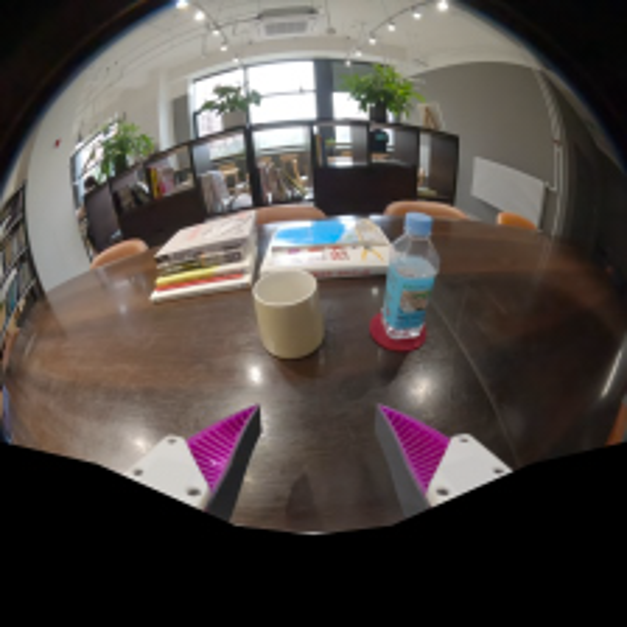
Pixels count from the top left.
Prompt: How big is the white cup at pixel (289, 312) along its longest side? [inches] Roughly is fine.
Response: around 5 inches

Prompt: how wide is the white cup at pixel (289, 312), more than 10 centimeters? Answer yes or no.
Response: no

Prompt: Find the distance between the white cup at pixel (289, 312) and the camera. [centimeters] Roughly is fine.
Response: around 28 centimeters

